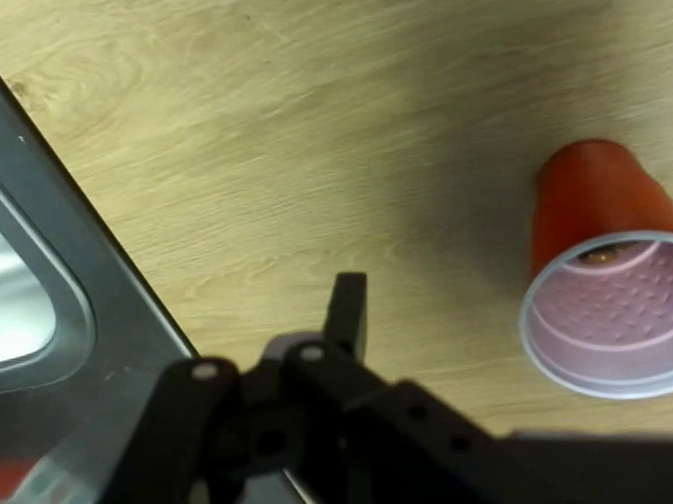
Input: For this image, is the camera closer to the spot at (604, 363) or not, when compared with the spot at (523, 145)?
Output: yep
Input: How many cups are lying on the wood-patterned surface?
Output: There is one cup lying on the surface.
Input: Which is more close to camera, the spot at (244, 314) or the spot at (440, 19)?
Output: the spot at (440, 19)
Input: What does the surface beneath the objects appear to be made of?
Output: The surface appears to be made of wood or a wood-effect material.
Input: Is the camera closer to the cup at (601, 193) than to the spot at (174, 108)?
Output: yep
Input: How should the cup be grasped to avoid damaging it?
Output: Gently, without squeezing its sides.
